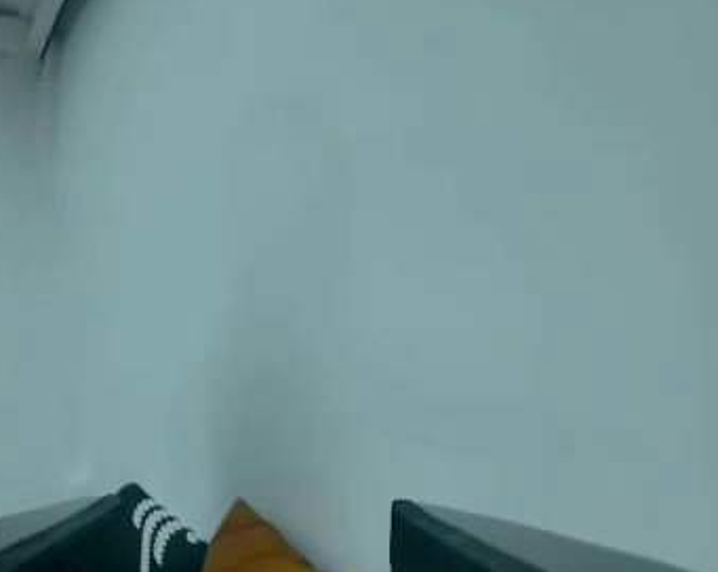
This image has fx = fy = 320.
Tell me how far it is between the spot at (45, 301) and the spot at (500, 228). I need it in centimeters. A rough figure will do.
About 156 centimeters apart.
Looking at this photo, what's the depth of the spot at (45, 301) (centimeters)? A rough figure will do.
That's 93 centimeters.
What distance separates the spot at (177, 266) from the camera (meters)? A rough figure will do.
Depth: 0.48 meters.
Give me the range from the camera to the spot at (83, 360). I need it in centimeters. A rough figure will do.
70 centimeters or so.
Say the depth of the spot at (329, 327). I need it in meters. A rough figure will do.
I'd estimate 0.34 meters.
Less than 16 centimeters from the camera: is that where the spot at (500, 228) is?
no
